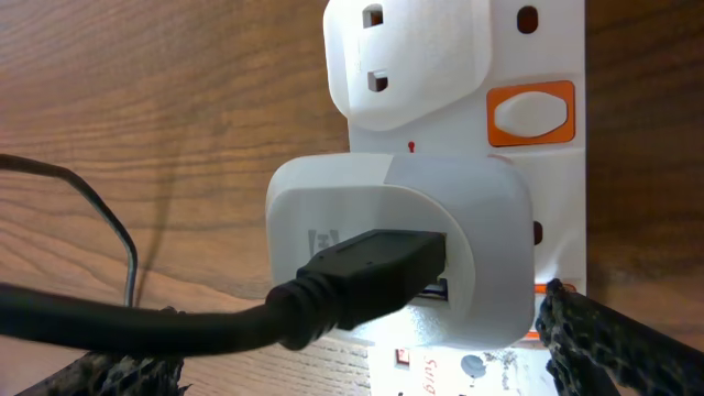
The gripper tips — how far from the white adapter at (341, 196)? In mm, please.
38
